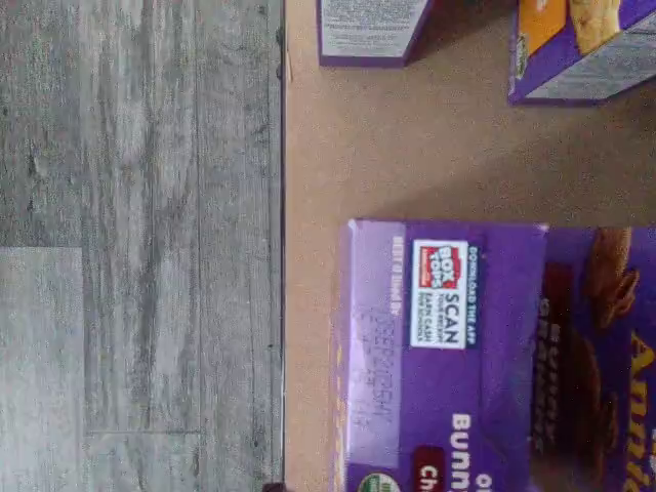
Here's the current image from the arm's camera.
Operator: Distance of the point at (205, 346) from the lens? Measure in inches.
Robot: About 16.3 in.
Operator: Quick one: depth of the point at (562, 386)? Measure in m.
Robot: About 0.266 m.
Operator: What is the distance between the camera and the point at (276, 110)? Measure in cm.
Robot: About 40.9 cm.
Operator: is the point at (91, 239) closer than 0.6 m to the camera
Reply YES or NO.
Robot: YES.
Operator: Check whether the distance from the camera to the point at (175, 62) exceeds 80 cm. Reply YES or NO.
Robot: NO.
